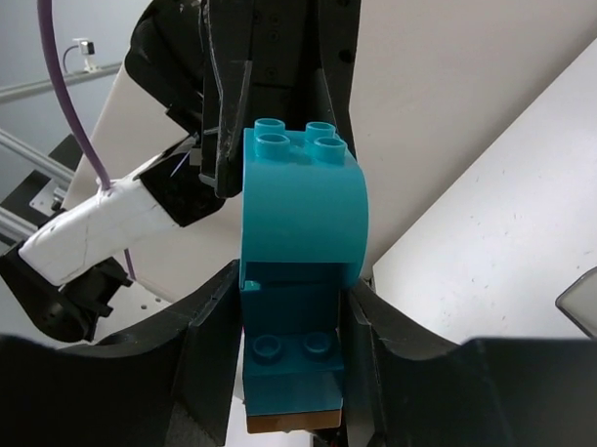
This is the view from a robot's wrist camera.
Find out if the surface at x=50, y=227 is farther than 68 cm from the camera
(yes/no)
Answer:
No.
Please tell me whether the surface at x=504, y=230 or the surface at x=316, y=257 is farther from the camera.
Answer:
The surface at x=504, y=230.
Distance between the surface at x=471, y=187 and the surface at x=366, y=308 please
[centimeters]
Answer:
54.5 cm.
